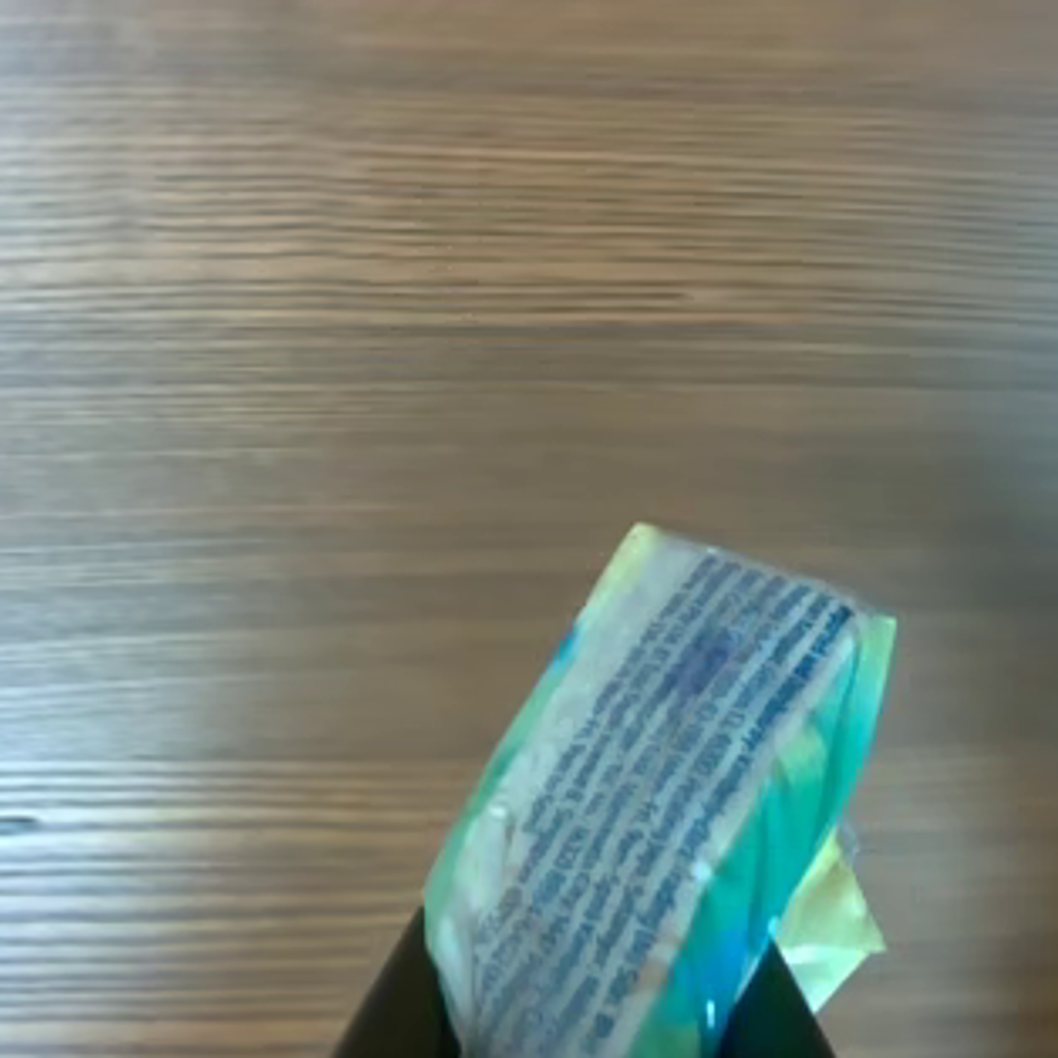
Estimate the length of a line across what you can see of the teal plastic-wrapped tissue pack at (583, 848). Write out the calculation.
Physical size ≈ 2.5 cm
Edges: (474, 801), (774, 931)
Size in pixels = √((774 − 474)² + (931 − 801)²) = 327 px
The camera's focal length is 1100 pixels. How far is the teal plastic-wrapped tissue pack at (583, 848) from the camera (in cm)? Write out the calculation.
Distance = focal length × physical size / size in pixels = 1100 × 2.5 / 327 = 8.4 cm
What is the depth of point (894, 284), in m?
0.276
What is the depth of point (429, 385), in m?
0.270
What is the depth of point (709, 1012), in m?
0.071
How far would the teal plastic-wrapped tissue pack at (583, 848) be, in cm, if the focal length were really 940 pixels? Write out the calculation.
Distance = focal length × physical size / size in pixels = 940 × 2.5 / 327 = 7.2 cm
